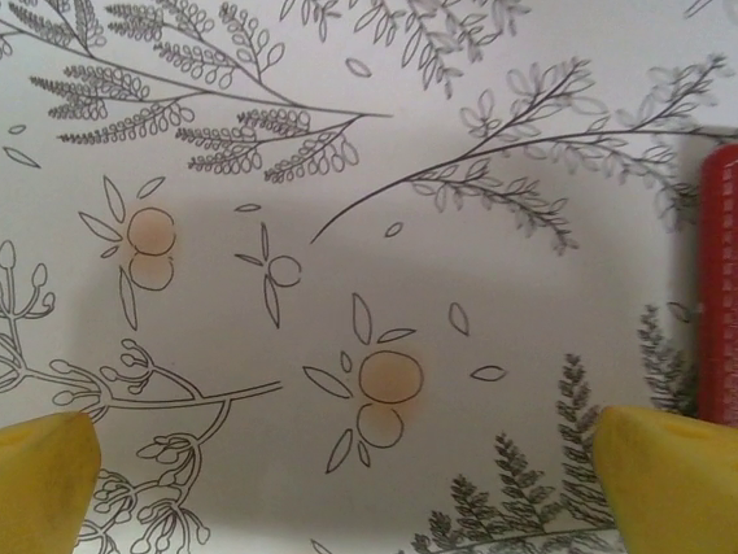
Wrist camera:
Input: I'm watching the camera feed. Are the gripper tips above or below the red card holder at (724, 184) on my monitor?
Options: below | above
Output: below
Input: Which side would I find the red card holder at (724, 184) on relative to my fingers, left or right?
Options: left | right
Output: right
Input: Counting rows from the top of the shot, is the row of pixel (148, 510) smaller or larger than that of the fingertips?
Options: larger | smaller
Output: larger
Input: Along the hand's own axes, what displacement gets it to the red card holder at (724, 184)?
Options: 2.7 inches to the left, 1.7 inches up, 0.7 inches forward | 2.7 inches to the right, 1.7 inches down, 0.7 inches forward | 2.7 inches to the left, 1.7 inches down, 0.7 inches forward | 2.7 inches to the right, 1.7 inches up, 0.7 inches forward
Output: 2.7 inches to the right, 1.7 inches up, 0.7 inches forward
